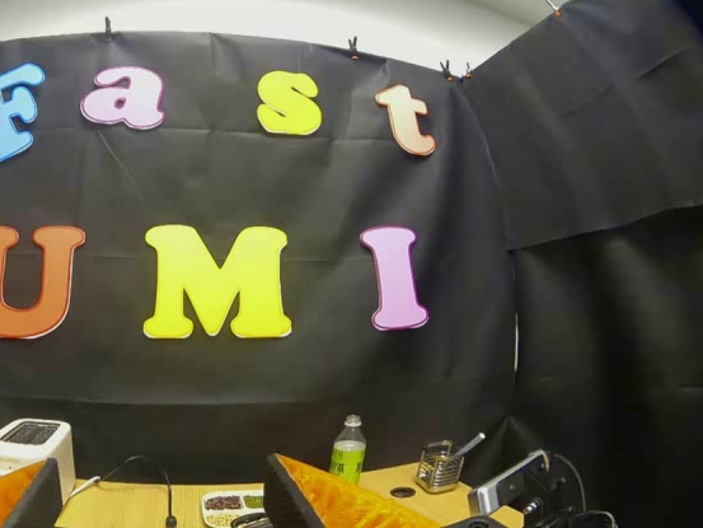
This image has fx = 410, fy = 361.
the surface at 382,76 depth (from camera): 123.8 cm
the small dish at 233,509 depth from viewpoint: 54.5 cm
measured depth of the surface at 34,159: 72.6 cm
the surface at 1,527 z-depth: 5.4 cm
